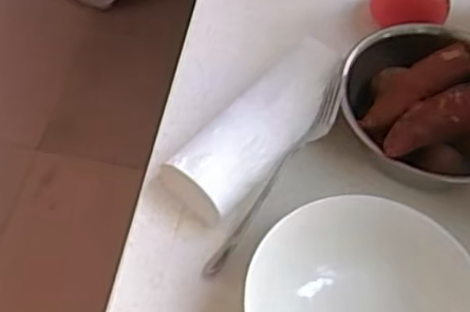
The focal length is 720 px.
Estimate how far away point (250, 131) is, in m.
0.56
